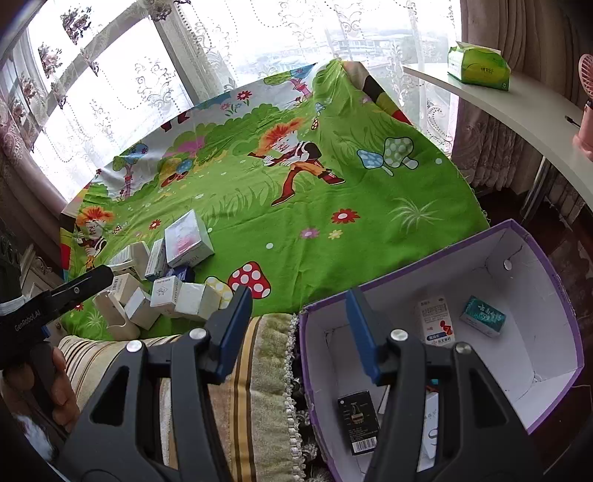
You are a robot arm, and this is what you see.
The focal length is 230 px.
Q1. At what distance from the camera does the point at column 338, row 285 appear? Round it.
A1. 23 centimeters

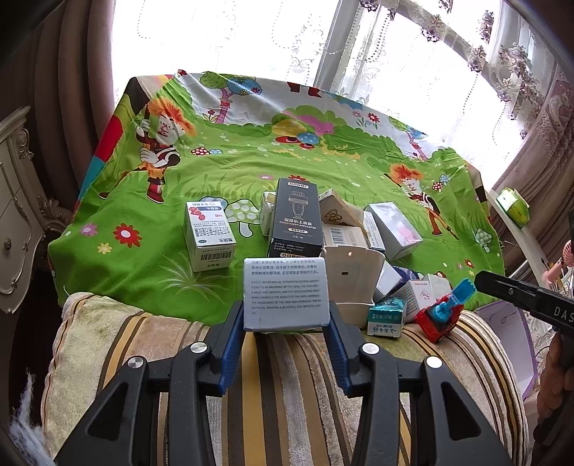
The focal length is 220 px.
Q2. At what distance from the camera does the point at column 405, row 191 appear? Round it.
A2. 48 centimeters

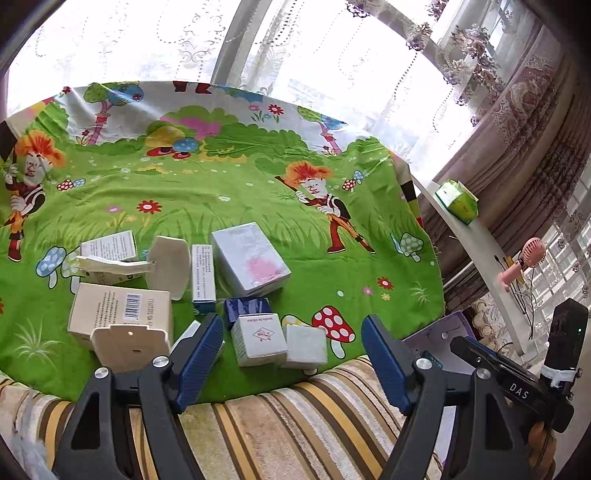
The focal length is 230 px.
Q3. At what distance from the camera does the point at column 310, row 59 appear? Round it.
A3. 46 centimeters

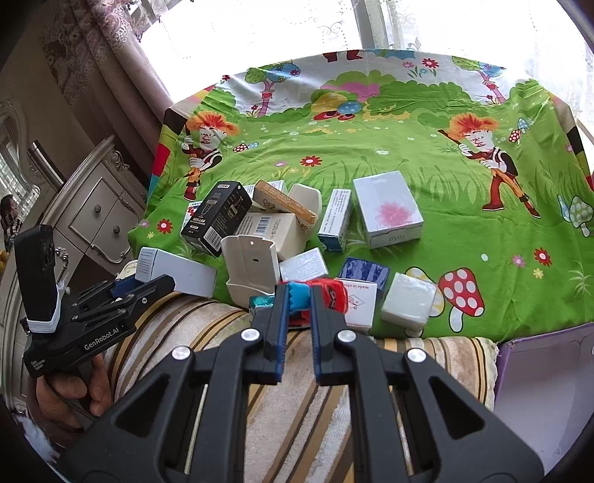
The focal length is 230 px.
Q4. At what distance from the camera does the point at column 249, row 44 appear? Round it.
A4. 52 centimeters

